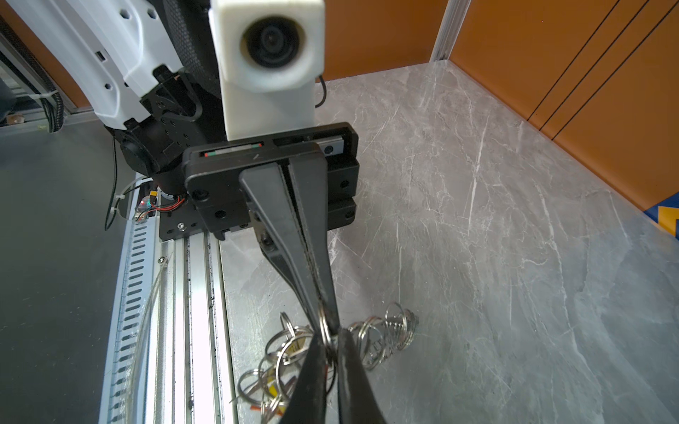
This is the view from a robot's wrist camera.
* **pixel (313, 347) distance to camera:** 8 centimetres
* **pixel (210, 220) distance from lens:** 14 centimetres
* **d_depth(pixel (444, 23), pixel (481, 119)):** 15 centimetres
